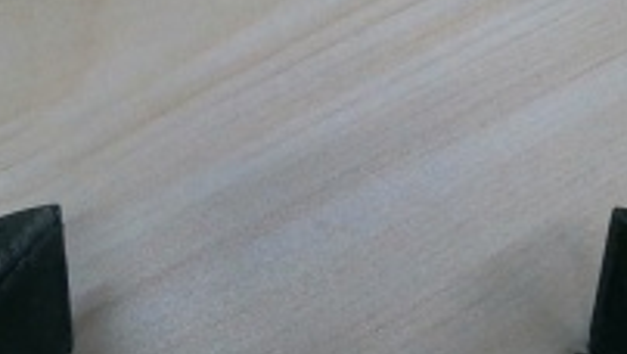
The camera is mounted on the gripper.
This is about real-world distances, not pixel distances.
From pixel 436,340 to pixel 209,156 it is 52 mm.
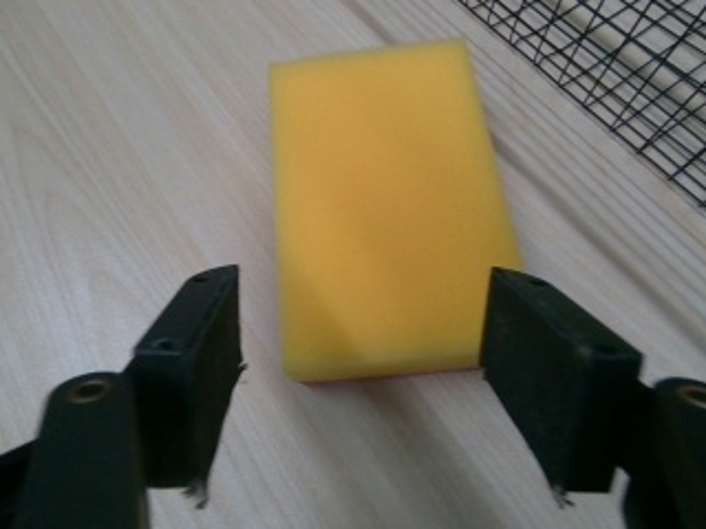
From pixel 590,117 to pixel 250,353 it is 153 mm.
